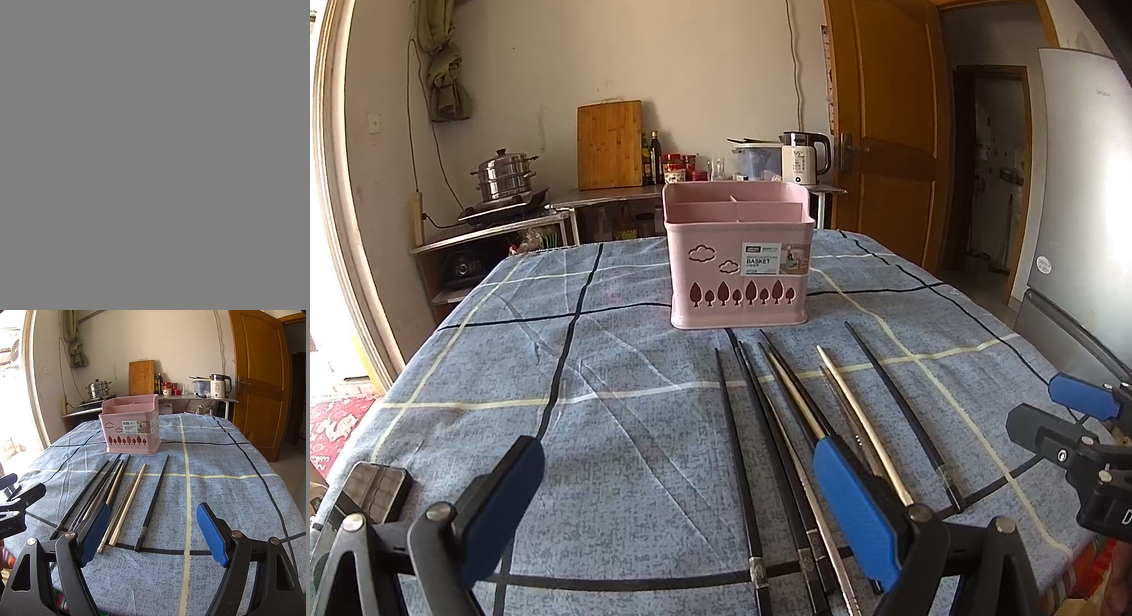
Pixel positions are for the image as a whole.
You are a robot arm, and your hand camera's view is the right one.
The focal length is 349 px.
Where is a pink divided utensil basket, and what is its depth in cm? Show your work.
Pixel: (737, 259)
Opposite edges: (668, 257), (811, 250)
Apparent span = √((811 - 668)² + (257 - 250)²) = 143 px
True span ≈ 14.0 cm
Depth = focal length × true span / apparent span = 349 × 14.0 / 143 = 34.2 cm
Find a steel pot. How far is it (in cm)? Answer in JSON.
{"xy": [504, 175], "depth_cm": 119.8}
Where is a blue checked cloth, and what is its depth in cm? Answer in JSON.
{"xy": [598, 405], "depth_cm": 26.2}
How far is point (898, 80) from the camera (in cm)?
104.9
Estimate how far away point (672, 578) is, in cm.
14.4
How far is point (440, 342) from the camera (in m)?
0.364
